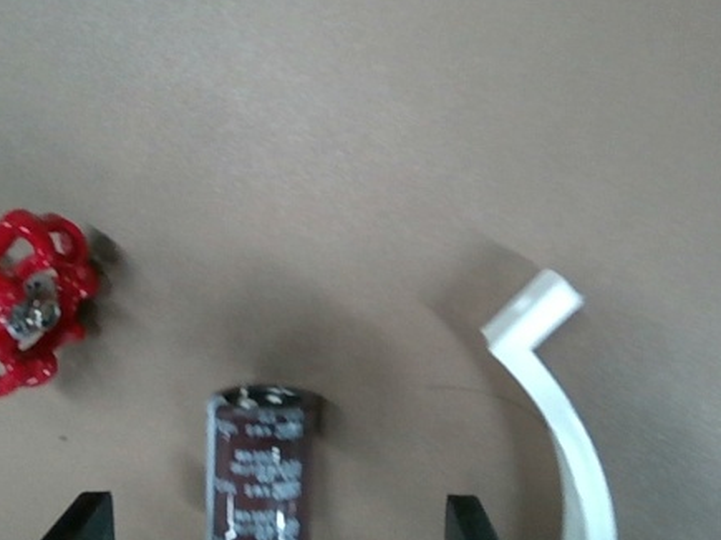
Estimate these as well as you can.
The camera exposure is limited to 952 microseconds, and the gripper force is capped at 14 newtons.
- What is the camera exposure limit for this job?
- The camera exposure limit is 952 microseconds.
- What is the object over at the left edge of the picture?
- It is a red wheel-shaped valve handle with a shiny metal centre.
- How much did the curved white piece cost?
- Can't tell from a photo.
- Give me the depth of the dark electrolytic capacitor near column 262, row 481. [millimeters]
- 165 mm.
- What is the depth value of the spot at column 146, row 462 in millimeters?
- 194 mm.
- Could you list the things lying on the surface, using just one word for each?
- Handle, capacitor, strip
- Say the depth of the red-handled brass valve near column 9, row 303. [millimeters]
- 148 mm.
